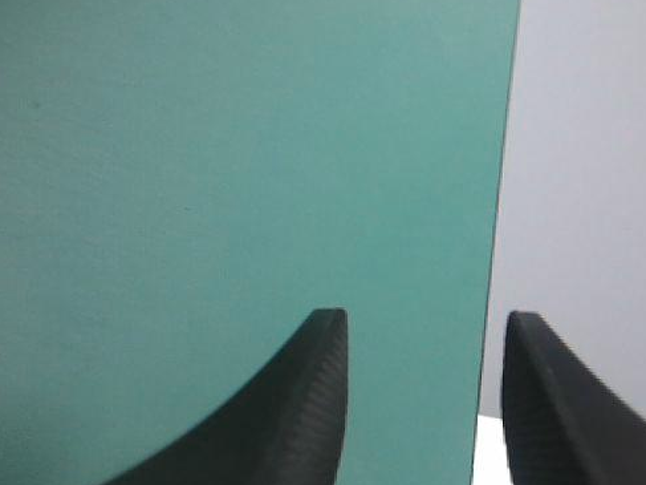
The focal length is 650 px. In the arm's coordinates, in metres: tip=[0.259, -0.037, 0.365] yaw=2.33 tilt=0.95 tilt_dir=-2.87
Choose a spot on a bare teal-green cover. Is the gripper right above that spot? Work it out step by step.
Bare teal-green cover: pixel (254, 88)
Spot straight below the gripper: (105, 440)
Offset right in the picture ≈ 0.048 m
Offset up in the picture ≈ 0.229 m
Picture right, in the arm's axes = (cos(yaw), sin(yaw)) = (cos(2.33), sin(2.33)) = (-0.688, 0.725)
Picture up, in the arm's axes = (-sin(yaw), cos(yaw)) = (-0.725, -0.688)
Move = offset right × picture right + offset up × picture up = 0.048 × (-0.688, 0.725) + 0.229 × (-0.725, -0.688) = (-0.199, -0.123) m
Target = tip + move = (0.259, -0.037) + (-0.199, -0.123) = (0.060, -0.160) m
Length of the move = √((-0.199)² + (-0.123)²) = 0.234 m
Lined up (within 0.02 m)? 0.234 ≥ 0.02, so no
